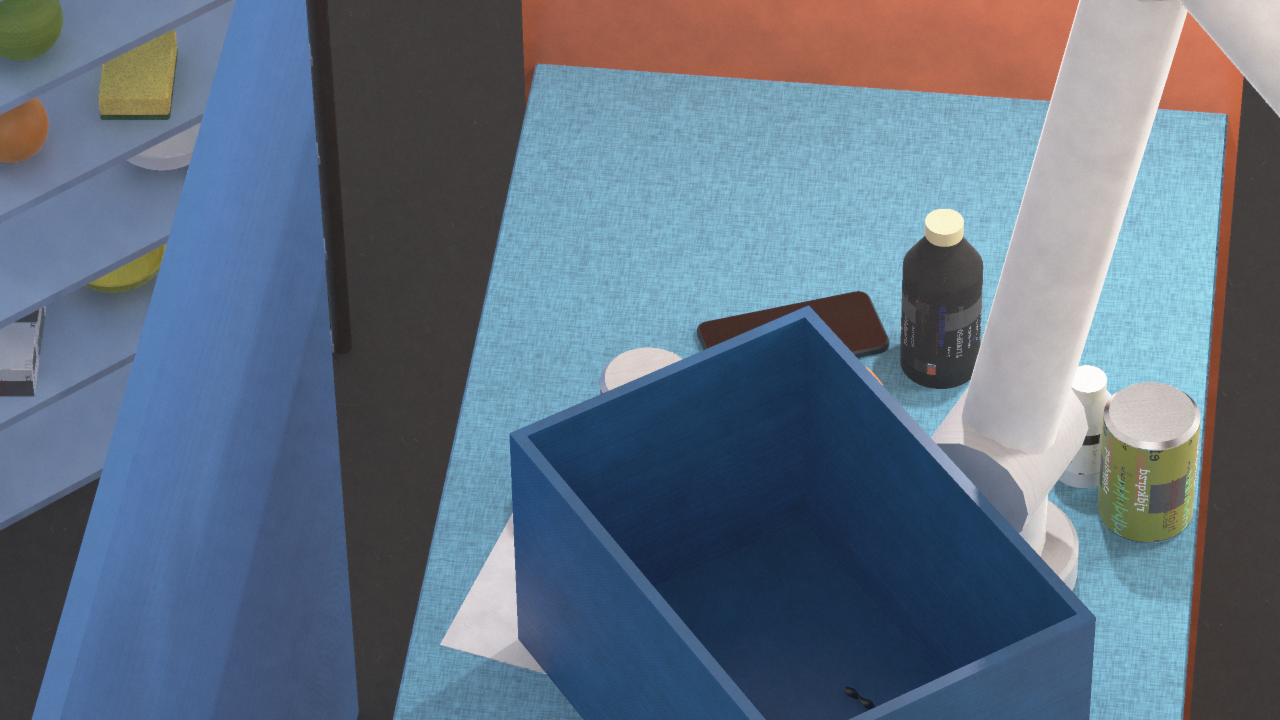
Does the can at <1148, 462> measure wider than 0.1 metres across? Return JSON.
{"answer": false}
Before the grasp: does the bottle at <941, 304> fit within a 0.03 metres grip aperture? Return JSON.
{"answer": false}
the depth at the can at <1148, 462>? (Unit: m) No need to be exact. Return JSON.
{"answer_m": 4.1}
